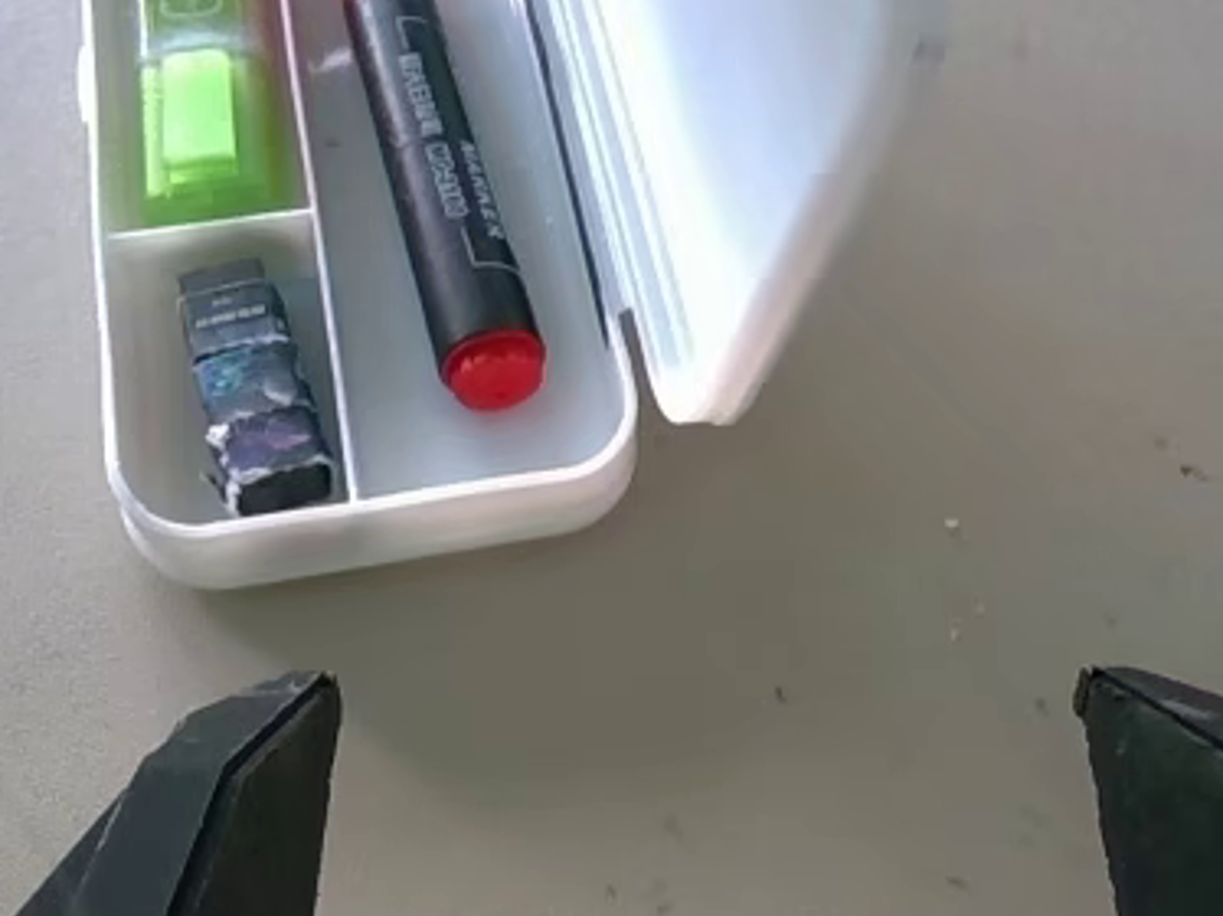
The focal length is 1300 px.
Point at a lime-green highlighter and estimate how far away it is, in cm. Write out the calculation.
Location: (220, 152)
Opposite edges: (138, 42), (275, 39)
Apparent size = √((275 - 138)² + (42 - 39)²) = 137 px
Real size ≈ 2.6 cm
Depth = focal length × real size / apparent size = 1300 × 2.6 / 137 = 24.7 cm
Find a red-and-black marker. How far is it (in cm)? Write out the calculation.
Location: (482, 325)
Opposite edges: (383, 156), (467, 130)
Apparent size = √((467 - 383)² + (156 - 130)²) = 88 px
Real size ≈ 1.6 cm
Depth = focal length × real size / apparent size = 1300 × 1.6 / 88 = 23.6 cm
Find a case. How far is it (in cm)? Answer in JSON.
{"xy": [691, 40], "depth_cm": 21.6}
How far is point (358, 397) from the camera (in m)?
0.225
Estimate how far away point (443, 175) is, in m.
0.232
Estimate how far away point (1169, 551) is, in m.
0.223
